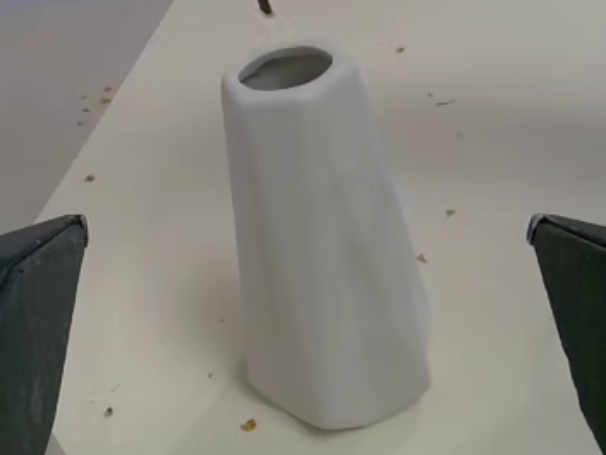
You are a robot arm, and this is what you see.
Input: Which is the more faraway one, the surface at (563, 265) or the surface at (315, 191)? Format: JSON
Output: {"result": "surface at (315, 191)"}
Input: Tell me the distance from the camera to the surface at (582, 299). In centimetres, please. Format: JSON
Output: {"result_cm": 9.4}
Input: Say the depth of the surface at (294, 98). In centimetres, please. Format: JSON
Output: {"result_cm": 19.8}
Input: am i right that the surface at (565, 309) is further from camera than the surface at (474, 134)
Format: JSON
Output: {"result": false}
Input: Say whether the surface at (486, 376) is located less than 20 centimeters from the camera that shot this. Format: JSON
Output: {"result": false}
